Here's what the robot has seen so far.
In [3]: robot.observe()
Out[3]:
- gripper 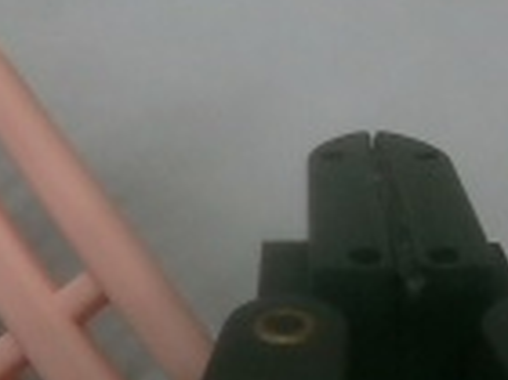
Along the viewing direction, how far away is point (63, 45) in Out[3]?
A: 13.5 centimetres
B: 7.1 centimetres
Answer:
A
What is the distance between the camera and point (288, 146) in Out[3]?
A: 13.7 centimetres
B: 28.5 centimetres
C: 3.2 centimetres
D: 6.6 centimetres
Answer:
A
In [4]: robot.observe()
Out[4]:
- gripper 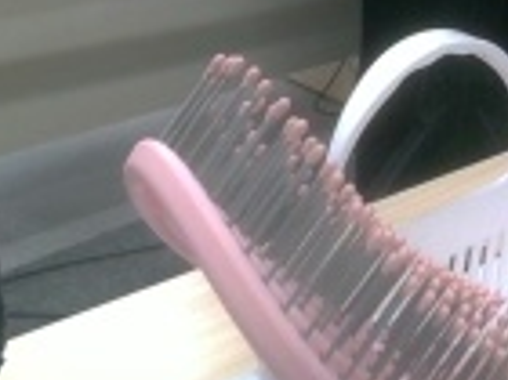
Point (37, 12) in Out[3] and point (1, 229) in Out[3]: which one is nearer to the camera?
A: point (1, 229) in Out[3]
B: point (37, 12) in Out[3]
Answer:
A
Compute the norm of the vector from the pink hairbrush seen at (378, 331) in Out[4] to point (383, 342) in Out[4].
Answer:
0.2 centimetres
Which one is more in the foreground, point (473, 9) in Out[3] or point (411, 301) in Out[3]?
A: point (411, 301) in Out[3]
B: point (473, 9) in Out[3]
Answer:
A
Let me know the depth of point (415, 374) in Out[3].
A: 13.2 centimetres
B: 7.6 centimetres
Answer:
B
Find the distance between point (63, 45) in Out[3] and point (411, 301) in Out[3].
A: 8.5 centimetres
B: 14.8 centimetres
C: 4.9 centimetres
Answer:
A
